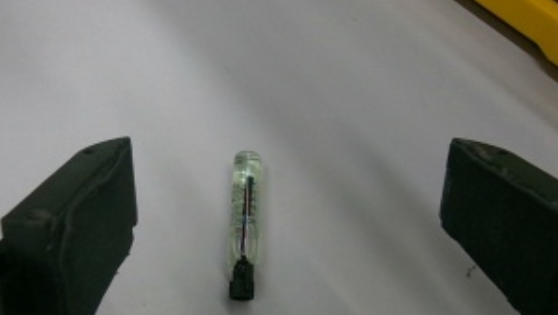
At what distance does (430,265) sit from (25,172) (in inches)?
5.96

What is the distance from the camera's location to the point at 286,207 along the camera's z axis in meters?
0.152

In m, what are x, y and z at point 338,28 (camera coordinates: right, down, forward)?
(0.030, -0.065, 0.204)

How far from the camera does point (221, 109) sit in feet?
0.562

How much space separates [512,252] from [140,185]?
11.9cm

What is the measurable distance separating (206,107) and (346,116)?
0.198 ft

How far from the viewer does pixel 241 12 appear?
0.203 meters

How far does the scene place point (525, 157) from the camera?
6.91 inches

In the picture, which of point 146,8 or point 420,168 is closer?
point 420,168

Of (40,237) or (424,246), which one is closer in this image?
(40,237)

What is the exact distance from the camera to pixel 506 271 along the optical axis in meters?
0.081

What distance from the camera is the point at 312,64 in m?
0.190

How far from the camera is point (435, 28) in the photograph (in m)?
0.211

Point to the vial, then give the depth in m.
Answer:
[245, 222], 0.142 m

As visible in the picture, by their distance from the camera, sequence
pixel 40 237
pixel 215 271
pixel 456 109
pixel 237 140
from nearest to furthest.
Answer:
pixel 40 237, pixel 215 271, pixel 237 140, pixel 456 109

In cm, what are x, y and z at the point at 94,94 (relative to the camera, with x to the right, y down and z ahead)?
(-7.9, -2.7, 16.8)

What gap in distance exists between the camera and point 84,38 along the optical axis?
0.183 m

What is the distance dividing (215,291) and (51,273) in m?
0.078
